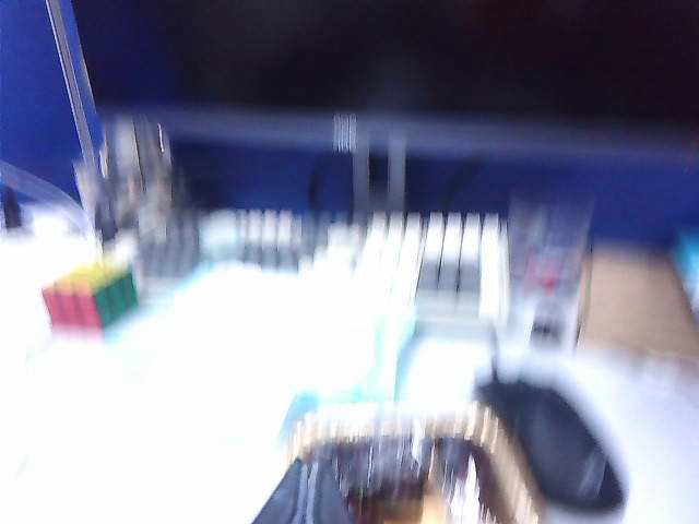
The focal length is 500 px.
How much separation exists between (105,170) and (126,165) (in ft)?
0.10

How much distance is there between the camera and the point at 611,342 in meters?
0.42

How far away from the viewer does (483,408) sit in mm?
359

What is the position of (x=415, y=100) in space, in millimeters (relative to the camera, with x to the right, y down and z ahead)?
(51, -137, 427)

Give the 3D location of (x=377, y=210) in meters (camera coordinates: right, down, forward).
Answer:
(0.025, -0.058, 0.573)

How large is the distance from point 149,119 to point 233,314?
0.26 meters

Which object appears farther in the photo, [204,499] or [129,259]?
[129,259]

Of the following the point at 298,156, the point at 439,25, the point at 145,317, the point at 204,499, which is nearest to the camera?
the point at 204,499

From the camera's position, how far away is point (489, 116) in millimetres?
410

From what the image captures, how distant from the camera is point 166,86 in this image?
1.676 ft

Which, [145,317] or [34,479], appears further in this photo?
[145,317]

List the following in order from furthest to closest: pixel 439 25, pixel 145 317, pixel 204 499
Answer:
pixel 145 317 → pixel 439 25 → pixel 204 499

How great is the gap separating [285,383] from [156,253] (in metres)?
0.26

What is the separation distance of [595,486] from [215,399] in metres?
0.26

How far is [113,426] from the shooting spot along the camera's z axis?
0.36 m

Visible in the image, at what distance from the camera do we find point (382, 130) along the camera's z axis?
45.0cm

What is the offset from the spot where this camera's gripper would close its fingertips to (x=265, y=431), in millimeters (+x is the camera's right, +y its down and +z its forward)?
(-53, 80, 246)

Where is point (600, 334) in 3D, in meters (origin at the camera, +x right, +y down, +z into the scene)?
(0.210, 0.064, 0.429)

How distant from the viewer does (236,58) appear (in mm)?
470

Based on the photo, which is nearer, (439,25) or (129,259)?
(439,25)

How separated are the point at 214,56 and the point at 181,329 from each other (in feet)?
0.85

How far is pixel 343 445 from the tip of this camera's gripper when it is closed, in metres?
0.20

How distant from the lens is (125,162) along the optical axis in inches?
24.73

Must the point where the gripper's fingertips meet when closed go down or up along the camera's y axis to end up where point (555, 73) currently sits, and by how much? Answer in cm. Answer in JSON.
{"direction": "up", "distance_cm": 17.9}

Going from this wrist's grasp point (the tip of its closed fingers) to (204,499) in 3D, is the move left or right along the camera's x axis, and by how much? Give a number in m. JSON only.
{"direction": "left", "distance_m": 0.082}

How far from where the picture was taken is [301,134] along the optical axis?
48.1cm

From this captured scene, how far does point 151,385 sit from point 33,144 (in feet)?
1.67
